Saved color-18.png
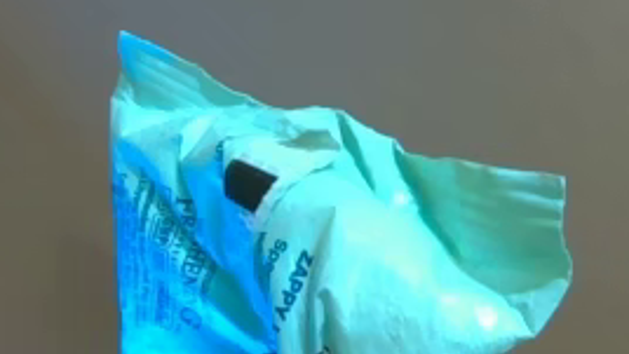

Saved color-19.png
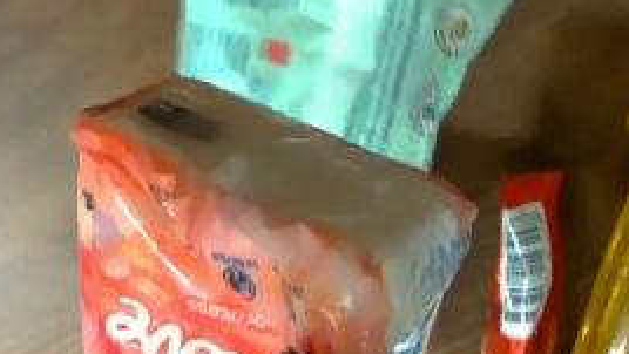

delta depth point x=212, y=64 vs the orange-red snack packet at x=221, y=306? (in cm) ~9.0 centimeters
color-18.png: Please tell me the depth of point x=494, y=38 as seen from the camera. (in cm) ~20.2 centimeters
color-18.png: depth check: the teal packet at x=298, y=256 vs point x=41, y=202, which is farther point x=41, y=202
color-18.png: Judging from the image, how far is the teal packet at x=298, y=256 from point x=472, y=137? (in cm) ~14.4 centimeters
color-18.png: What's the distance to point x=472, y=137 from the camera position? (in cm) ~21.8 centimeters
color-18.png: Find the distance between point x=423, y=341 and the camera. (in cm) ~7.9 centimeters
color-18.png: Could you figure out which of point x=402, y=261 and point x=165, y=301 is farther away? point x=165, y=301
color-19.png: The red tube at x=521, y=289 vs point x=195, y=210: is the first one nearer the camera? no
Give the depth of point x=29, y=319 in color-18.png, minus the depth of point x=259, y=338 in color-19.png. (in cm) 13.4 centimeters
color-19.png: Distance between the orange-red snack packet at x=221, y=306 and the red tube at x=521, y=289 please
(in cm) ~12.8 centimeters
